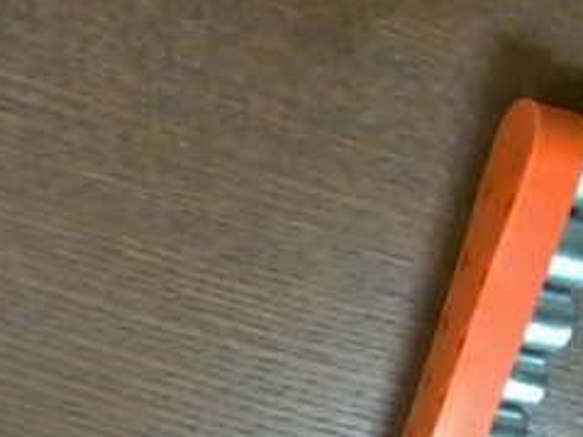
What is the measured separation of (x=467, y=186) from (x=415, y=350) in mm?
36

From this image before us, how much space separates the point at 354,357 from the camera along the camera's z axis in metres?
0.167

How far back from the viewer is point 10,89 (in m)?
0.156

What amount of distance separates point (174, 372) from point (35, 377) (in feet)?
0.099

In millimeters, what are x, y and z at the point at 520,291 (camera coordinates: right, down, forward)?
(42, 14, 146)

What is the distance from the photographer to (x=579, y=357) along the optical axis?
16.8 cm

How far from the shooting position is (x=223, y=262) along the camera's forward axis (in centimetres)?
16.3

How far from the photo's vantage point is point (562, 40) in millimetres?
154

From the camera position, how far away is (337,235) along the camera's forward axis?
16.2cm

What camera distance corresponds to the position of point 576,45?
15.4 centimetres

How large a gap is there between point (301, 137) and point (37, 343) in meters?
0.071

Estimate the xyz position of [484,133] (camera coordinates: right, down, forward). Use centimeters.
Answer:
(3.8, -1.6, 15.7)

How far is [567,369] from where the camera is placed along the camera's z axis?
0.168m

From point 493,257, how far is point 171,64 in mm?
71

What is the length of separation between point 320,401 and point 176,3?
86 millimetres

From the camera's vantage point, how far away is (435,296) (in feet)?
0.539

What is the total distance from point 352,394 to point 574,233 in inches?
2.25

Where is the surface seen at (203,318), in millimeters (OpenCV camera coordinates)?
(-18, 21, 166)
